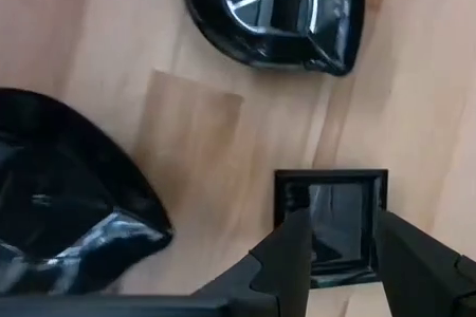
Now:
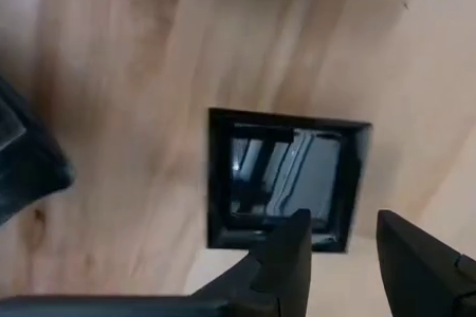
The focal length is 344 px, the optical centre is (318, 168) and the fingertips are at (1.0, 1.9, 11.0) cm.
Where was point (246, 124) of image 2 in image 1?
[297, 179]
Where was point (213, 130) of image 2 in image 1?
[276, 186]
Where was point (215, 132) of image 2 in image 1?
[274, 189]
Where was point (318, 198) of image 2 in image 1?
[354, 237]
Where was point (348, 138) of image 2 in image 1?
[370, 181]
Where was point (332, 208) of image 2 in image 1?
[365, 245]
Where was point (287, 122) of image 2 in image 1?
[326, 174]
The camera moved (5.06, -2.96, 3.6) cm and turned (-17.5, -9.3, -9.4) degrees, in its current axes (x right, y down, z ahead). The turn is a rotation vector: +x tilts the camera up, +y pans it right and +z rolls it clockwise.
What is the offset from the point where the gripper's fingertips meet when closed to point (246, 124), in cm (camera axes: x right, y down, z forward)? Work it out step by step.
Match in image 1: (297, 179)
Lens distortion: small
Corrected for the turn = (297, 179) rotated by (17.5, 9.3, 9.4) degrees = (361, 73)
Parallax in x = 361 - 246 = 115 px
Pixels from centre = 361 - 318 = 43 px
Depth = (focal length * move right - pixels from centre * move ahead) / parallax = (344 * 5.06 - 43 * 3.6) / 115 = (1740.64 - 154.8) / 115 = 1585.84 / 115 = 13.8 cm
Right of the camera = (x - centre x) * depth / focal length = (246 - 318) * 13.8 / 344 = -2.9 cm
Down from the camera = (y - centre y) * depth / focal length = (124 - 168) * 13.8 / 344 = -1.8 cm
Offset = (right, down, depth) - fingertips = (-2.9, -1.8, 13.8) - (1.0, 1.9, 11.0) = (-3.9, -3.7, 2.8) cm
Would the fingertips close on that exact spot? no
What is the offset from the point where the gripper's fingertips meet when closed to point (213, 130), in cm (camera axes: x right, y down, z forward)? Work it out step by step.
Match in image 1: (276, 186)
Lens distortion: small
Corrected for the turn = (276, 186) rotated by (17.5, 9.3, 9.4) degrees = (338, 77)
Parallax in x = 338 - 213 = 125 px
Pixels from centre = 338 - 318 = 20 px
Depth = (focal length * move right - pixels from centre * move ahead) / parallax = (344 * 5.06 - 20 * 3.6) / 125 = (1740.64 - 72) / 125 = 1668.64 / 125 = 13.3 cm
Right of the camera = (x - centre x) * depth / focal length = (213 - 318) * 13.3 / 344 = -4.1 cm
Down from the camera = (y - centre y) * depth / focal length = (130 - 168) * 13.3 / 344 = -1.5 cm
Offset = (right, down, depth) - fingertips = (-4.1, -1.5, 13.3) - (1.0, 1.9, 11.0) = (-5.1, -3.4, 2.3) cm
Would the fingertips close on that exact spot? no
